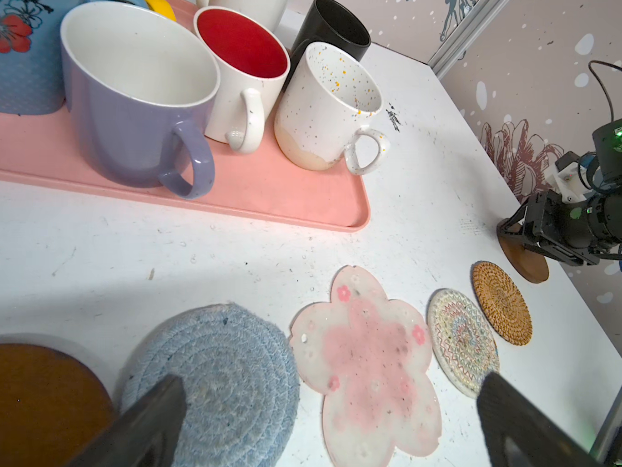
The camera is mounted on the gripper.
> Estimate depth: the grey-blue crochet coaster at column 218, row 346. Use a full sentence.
Along the camera's viewing axis, the grey-blue crochet coaster at column 218, row 346 is 20.6 cm out.
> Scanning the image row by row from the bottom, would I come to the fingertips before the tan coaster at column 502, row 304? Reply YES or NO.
YES.
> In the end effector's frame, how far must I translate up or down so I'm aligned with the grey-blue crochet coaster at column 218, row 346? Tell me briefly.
It's 8.0 cm down.
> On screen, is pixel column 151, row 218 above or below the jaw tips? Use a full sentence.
Pixel column 151, row 218 appears above the jaw tips in the image.
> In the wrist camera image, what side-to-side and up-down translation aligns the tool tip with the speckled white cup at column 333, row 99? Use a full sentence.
Before approaching the speckled white cup at column 333, row 99, the arm must first move 0.6 cm right and 4.9 cm up.
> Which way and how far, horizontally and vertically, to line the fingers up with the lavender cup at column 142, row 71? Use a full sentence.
To point right at the lavender cup at column 142, row 71, I need to shift 14.2 cm left and 7.2 cm up.
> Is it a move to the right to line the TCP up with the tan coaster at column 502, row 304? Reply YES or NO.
YES.
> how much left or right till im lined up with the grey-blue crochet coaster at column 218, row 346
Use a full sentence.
In the left-right direction, the grey-blue crochet coaster at column 218, row 346 is displaced from the claw by 7.3 cm left.
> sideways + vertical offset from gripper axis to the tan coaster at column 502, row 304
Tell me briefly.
It's 23.5 cm right and 20.0 cm down.
